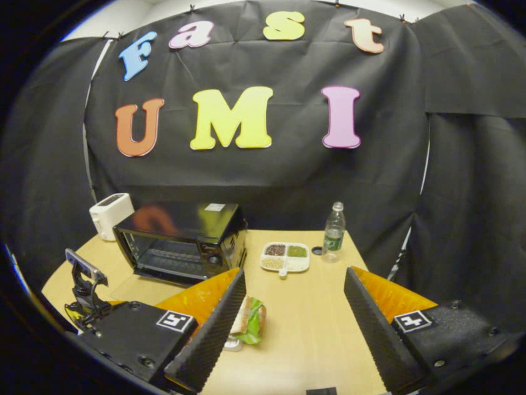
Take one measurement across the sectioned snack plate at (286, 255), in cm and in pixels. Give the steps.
Physical span ~ 16.2 cm
Opposite edges: (260, 255), (309, 258)
Span in pixels = sqrt((309 - 260)**2 + (258 - 255)**2) = 49 px
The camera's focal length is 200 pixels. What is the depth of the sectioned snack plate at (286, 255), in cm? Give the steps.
Distance from the camera = focal length * physical span / span in pixels = 200 * 16.2 / 49 = 66.1 cm
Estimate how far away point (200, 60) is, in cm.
62.8
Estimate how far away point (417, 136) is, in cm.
76.0
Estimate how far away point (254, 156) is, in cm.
78.6
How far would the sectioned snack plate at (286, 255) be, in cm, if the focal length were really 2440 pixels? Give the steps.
Distance from the camera = focal length * physical span / span in pixels = 2440 * 16.2 / 49 = 806.7 cm
